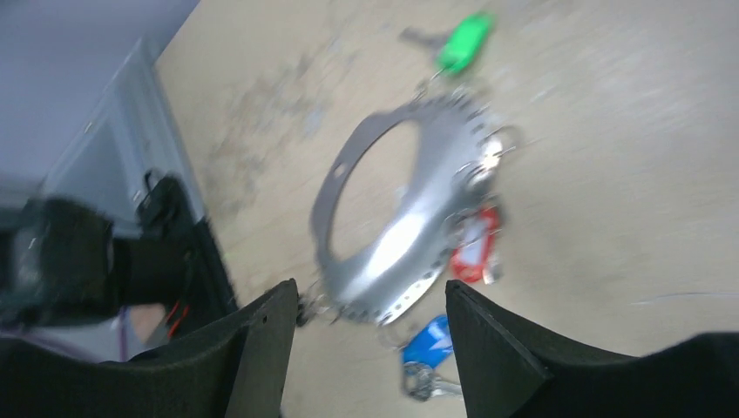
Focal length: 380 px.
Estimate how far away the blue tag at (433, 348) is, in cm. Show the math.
Actual size ≈ 2.2 cm
Edges: (419, 333), (444, 360)
Size in pixels = √((444 - 419)² + (360 - 333)²) = 37 px
Depth = focal length · actual size / size in pixels = 380 · 2.2 / 37 = 22.6 cm
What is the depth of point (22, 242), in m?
0.240
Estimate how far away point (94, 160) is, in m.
0.485
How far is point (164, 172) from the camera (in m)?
0.403
